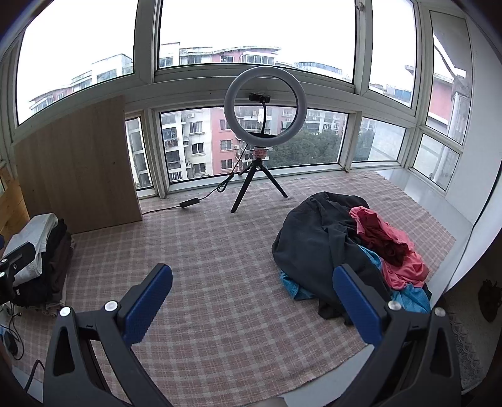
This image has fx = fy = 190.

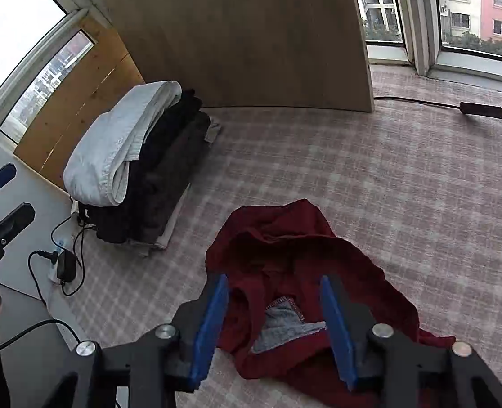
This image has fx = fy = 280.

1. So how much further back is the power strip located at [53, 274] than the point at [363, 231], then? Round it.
26 cm.
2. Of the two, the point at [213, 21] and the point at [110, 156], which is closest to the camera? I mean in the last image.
The point at [110, 156].
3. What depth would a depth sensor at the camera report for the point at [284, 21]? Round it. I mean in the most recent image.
35 cm.
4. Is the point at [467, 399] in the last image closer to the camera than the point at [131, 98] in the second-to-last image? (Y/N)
Y.
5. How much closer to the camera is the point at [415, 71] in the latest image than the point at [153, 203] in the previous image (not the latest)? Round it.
28 cm.
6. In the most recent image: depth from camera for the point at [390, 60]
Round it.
40 cm.
